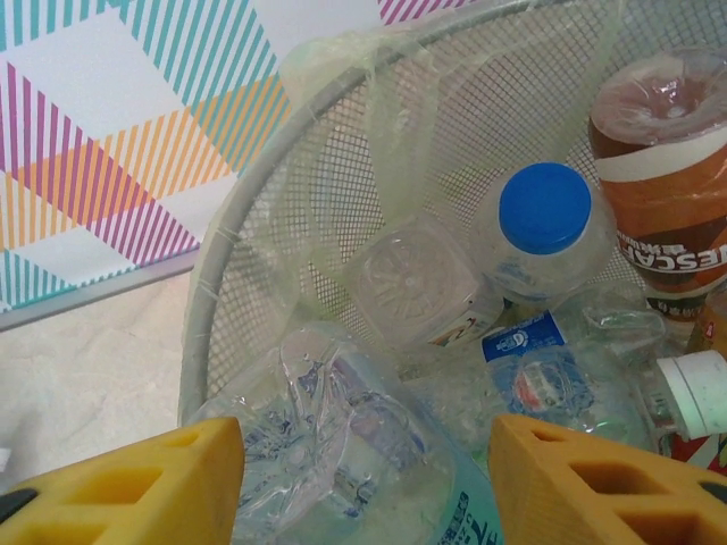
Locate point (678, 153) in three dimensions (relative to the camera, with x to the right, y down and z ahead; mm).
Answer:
(108, -41, 149)

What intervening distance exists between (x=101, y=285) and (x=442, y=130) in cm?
48.9

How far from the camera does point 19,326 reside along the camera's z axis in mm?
533

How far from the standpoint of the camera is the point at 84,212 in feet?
1.473

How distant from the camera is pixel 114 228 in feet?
1.571

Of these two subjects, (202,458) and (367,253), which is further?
(367,253)

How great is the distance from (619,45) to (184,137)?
0.340 metres

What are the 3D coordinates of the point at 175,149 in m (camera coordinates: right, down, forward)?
(-0.167, -0.114, 0.406)

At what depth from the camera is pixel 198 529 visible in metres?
0.070

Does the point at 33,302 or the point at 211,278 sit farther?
the point at 33,302

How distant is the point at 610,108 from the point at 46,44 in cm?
35.2

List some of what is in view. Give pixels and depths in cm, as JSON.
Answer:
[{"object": "brown-labelled bottle", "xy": [670, 170], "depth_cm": 15.4}]

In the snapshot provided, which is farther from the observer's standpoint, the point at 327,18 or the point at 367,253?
the point at 327,18

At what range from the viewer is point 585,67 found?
0.197 m

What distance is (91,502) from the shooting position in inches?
2.59

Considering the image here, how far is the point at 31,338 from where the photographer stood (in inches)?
20.28

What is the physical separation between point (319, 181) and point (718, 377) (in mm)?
155

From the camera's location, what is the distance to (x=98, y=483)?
0.223 feet
